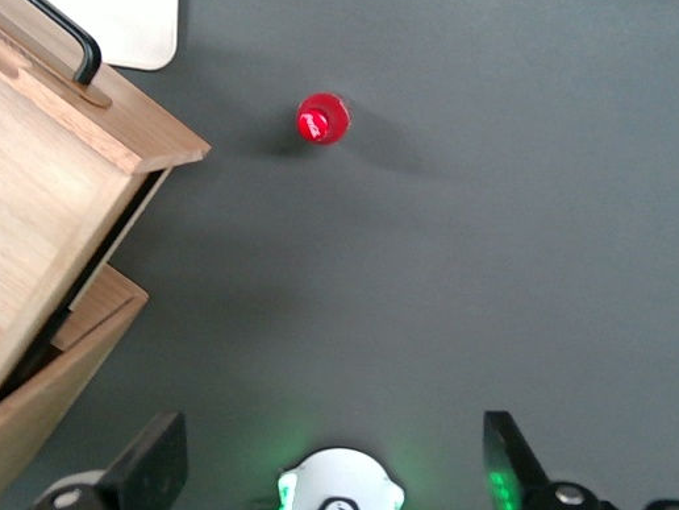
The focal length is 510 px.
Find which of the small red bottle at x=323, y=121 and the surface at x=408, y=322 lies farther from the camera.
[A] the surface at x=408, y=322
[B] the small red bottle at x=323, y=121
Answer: A
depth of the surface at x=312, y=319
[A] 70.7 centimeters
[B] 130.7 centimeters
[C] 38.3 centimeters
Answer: A
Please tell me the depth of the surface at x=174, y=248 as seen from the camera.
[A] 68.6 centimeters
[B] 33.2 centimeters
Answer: A
